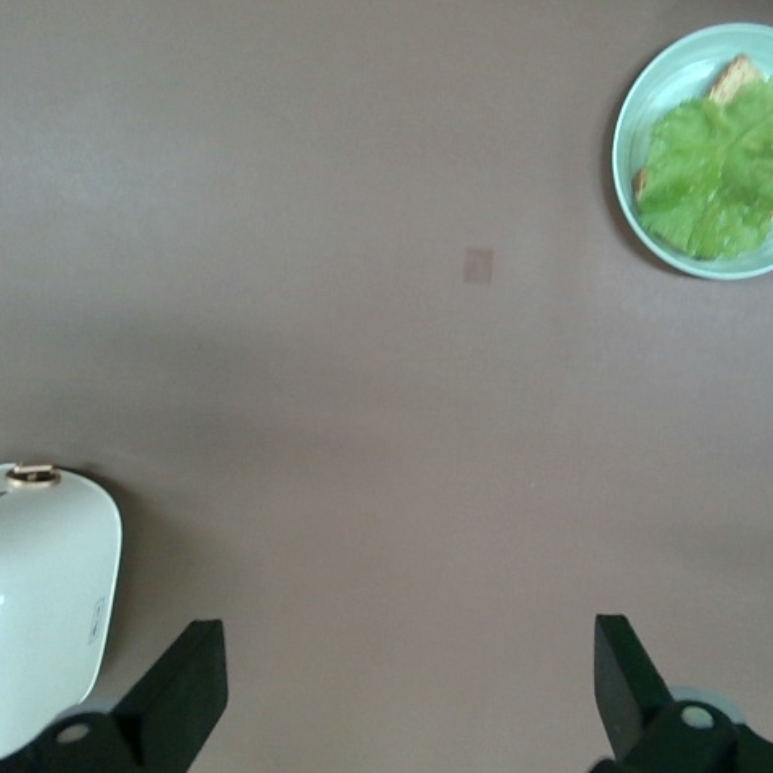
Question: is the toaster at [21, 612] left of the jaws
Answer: Yes

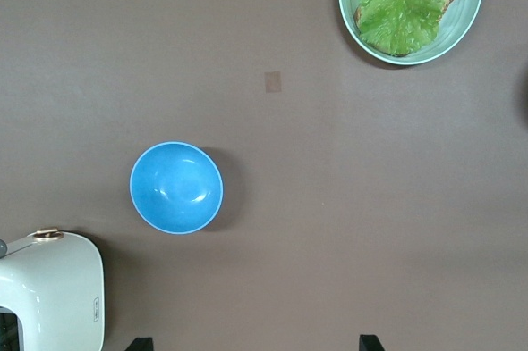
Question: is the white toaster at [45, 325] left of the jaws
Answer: Yes

